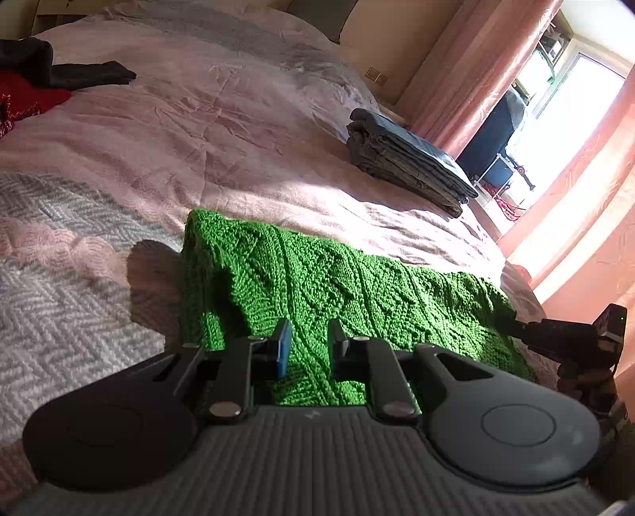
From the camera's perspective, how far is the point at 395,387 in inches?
2.72

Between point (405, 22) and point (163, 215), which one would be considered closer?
point (163, 215)

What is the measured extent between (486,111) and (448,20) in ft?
3.037

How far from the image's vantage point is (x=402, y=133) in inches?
24.33

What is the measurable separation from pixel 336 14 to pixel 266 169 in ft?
5.740

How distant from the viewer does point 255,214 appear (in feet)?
1.016

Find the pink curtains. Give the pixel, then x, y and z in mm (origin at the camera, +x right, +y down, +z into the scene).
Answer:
[476,67], at (950, -1080, 1266)

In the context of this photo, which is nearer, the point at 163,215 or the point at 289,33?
the point at 163,215

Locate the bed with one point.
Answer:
(237,118)

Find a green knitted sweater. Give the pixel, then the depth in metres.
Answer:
(317,273), 0.228 metres

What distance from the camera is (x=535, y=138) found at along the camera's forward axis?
1.509 metres

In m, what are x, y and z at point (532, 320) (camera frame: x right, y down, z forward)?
(0.414, 0.125, 0.435)

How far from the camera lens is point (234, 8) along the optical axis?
1.057 meters

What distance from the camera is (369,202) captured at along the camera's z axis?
503 mm

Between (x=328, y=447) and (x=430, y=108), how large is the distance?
1.929 meters

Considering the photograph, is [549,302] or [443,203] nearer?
[443,203]

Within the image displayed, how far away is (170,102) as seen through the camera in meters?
0.404

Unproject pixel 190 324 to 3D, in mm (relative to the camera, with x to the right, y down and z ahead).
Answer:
(-69, 40, 156)

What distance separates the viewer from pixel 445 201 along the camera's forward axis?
2.082ft

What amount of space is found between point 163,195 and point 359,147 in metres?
0.474
